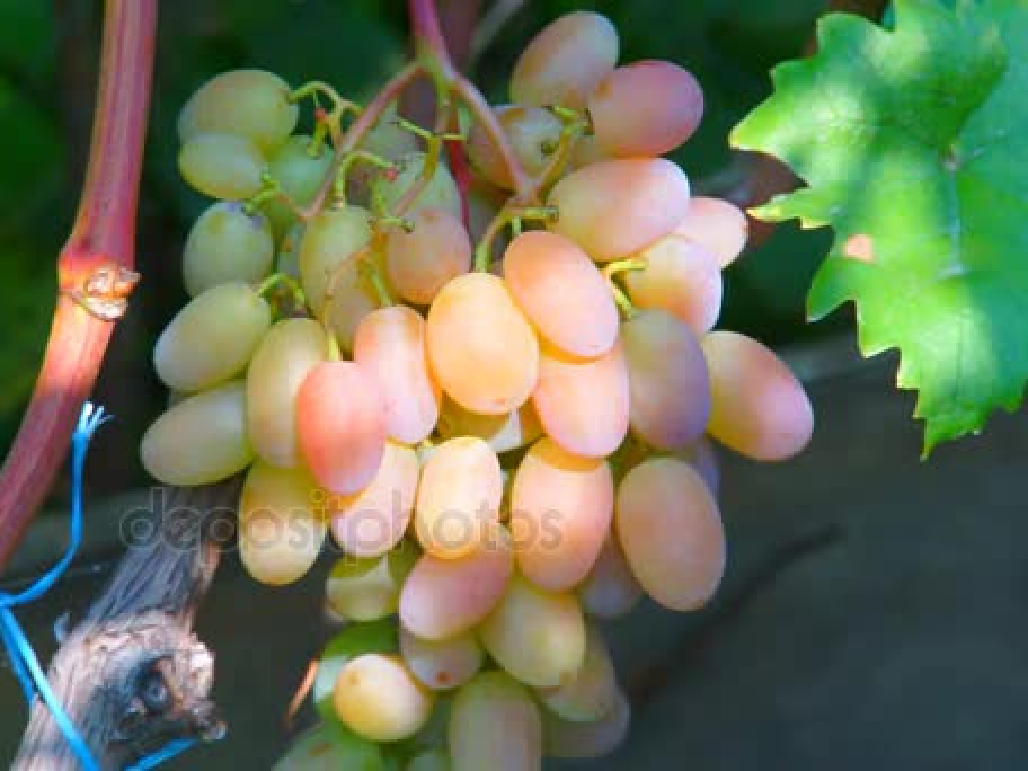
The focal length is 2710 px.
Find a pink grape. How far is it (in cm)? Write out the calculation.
Location: (621, 206)
Opposite edges: (548, 226), (688, 190)
Size in pixels = sqrt((688 - 548)^2 + (226 - 190)^2) = 145 px
Physical size: about 2.6 cm
Depth = focal length * physical size / size in pixels = 2710 * 2.6 / 145 = 48.6 cm
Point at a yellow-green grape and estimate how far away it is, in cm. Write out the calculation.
Location: (670, 533)
Opposite edges: (650, 458), (693, 609)
Size in pixels = sqrt((693 - 650)^2 + (609 - 458)^2) = 157 px
Physical size: about 2.8 cm
Depth = focal length * physical size / size in pixels = 2710 * 2.8 / 157 = 48.3 cm
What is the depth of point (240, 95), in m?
0.508
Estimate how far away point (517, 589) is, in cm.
50.0
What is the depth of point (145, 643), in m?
0.477
